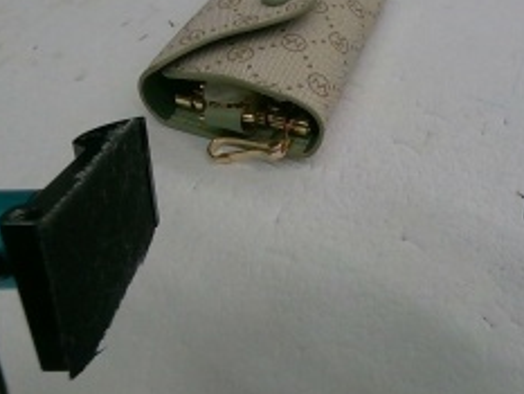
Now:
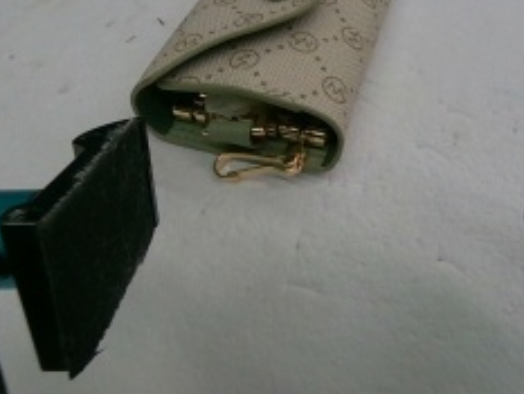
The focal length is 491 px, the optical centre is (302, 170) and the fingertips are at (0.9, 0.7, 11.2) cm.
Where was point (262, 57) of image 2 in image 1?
[255, 53]
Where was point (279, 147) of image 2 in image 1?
[267, 134]
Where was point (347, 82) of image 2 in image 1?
[330, 79]
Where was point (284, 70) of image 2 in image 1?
[274, 65]
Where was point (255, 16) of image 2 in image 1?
[252, 18]
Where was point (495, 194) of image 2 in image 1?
[459, 186]
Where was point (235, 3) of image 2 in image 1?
[236, 6]
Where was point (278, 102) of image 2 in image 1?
[267, 92]
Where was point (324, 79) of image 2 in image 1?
[310, 75]
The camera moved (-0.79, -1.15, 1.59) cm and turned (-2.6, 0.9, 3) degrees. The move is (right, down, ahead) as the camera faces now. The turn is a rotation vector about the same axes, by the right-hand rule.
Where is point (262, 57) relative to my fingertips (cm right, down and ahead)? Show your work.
In image 1: (255, 53)
Lens distortion: small
With the camera's turn undone = (255, 53) rotated by (2.6, -0.9, -3) degrees = (240, 32)
Shift in y = 32 - 57 = -25 px
Pixels from centre = 32 - 170 = -138 px
Depth = (focal length * move down - pixels from centre * move ahead) / shift = (491 * (-1.15) - (-138) * 1.59) / (-25) = (-564.65 - (-219.42)) / (-25) = -345.23 / (-25) = 13.8 cm
Right of the camera = (x - centre x) * depth / focal length = (262 - 302) * 13.8 / 491 = -1.1 cm
Down from the camera = (y - centre y) * depth / focal length = (57 - 170) * 13.8 / 491 = -3.2 cm
From the fingertips = (right, down, depth) - fingertips = (-1.1, -3.2, 13.8) - (0.9, 0.7, 11.2) = (-2.0, -3.9, 2.6) cm
If I closed now, would that point be between the fingertips? no
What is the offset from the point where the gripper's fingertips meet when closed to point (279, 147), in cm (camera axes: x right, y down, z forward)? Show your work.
In image 1: (267, 134)
Lens distortion: small
With the camera's turn undone = (267, 134) rotated by (2.6, -0.9, -3) degrees = (257, 114)
Shift in y = 114 - 147 = -33 px
Pixels from centre = 114 - 170 = -56 px
Depth = (focal length * move down - pixels from centre * move ahead) / shift = (491 * (-1.15) - (-56) * 1.59) / (-33) = (-564.65 - (-89.04)) / (-33) = -475.61 / (-33) = 14.4 cm
Right of the camera = (x - centre x) * depth / focal length = (279 - 302) * 14.4 / 491 = -0.7 cm
Down from the camera = (y - centre y) * depth / focal length = (147 - 170) * 14.4 / 491 = -0.7 cm
From the fingertips = (right, down, depth) - fingertips = (-0.7, -0.7, 14.4) - (0.9, 0.7, 11.2) = (-1.6, -1.4, 3.2) cm
If I closed now, would that point be between the fingertips? no
